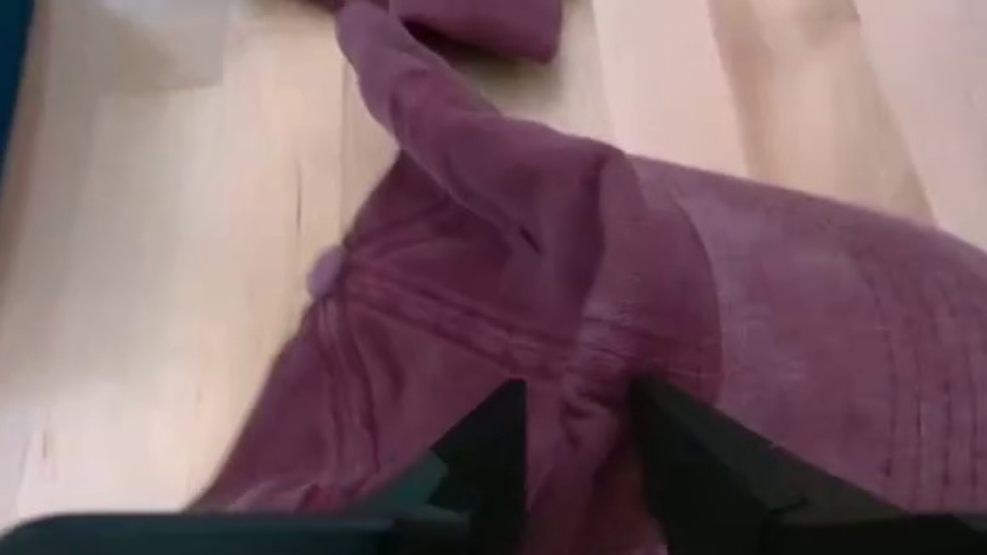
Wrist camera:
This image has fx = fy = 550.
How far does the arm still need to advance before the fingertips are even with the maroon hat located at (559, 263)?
2.3 centimeters

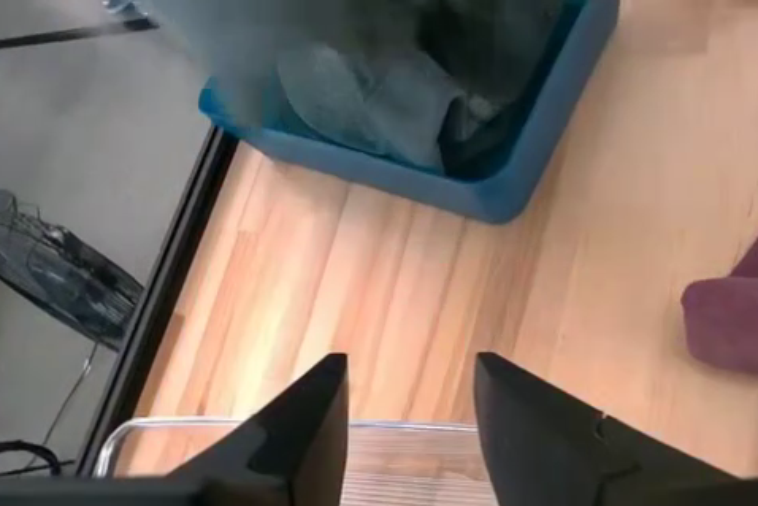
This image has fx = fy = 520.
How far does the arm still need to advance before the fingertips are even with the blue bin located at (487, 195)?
18.2 centimeters

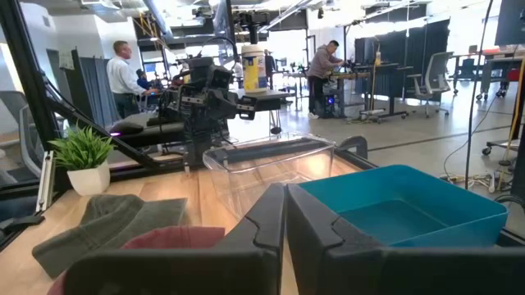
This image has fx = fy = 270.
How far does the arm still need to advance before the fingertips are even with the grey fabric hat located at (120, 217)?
27.7 centimeters

